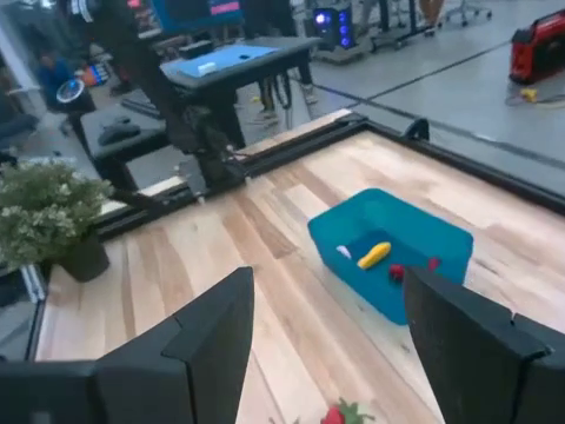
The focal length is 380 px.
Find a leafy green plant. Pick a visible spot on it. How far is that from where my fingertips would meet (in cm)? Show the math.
Where the fingertips would meet: at (330, 279), depth ≈ 10.9 cm
Leafy green plant: at (39, 212), depth ≈ 54.2 cm
Ahead = object depth − fingertip depth = 54.2 − 10.9 = 43.3 cm
Right of the fingertips ≈ -37.4 cm
Down from the fingertips ≈ -2.2 cm
Straight-line distance = √(ahead² + right² + down²) = √(43.3² + (-37.4)² + (-2.2)²) = 57.3 cm
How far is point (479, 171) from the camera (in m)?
0.632
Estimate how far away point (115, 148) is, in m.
1.044
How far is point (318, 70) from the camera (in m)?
4.998
